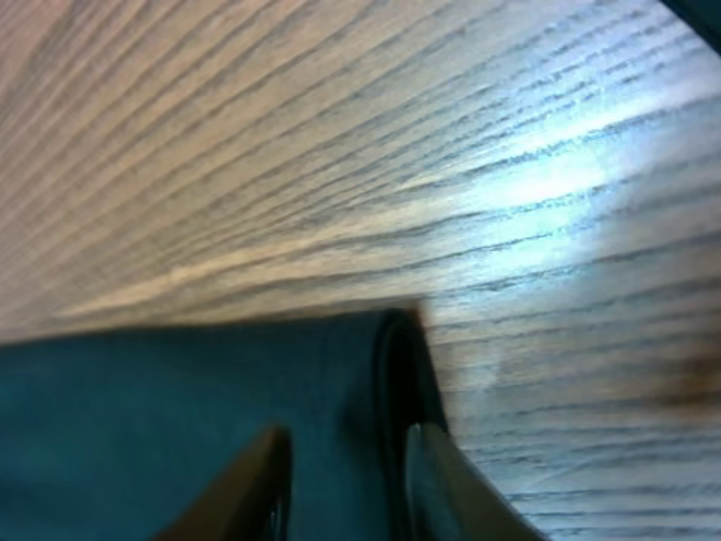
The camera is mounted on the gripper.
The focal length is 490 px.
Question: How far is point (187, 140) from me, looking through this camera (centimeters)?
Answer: About 16.7 centimeters

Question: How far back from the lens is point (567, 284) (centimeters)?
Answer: About 11.4 centimeters

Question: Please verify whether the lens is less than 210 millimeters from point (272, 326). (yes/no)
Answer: Yes

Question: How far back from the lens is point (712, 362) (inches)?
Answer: About 4.0 inches

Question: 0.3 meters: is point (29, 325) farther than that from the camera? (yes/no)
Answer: No

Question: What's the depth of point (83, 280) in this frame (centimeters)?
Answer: About 20.4 centimeters

